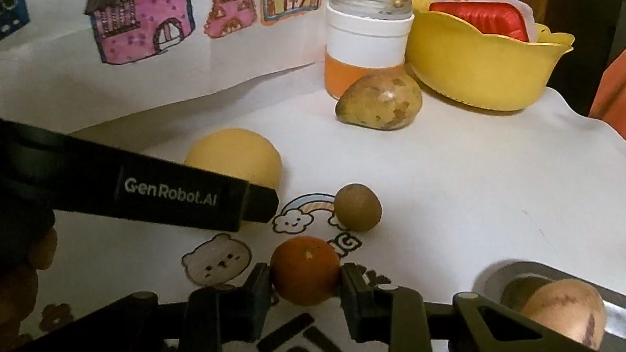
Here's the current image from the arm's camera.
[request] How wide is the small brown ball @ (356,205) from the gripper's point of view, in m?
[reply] approx. 0.026 metres
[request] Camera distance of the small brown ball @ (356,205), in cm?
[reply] approx. 21.1 centimetres
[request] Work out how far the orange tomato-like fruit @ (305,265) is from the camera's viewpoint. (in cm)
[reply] approx. 13.3 centimetres
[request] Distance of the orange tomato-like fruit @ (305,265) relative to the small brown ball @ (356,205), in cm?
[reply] approx. 8.5 centimetres
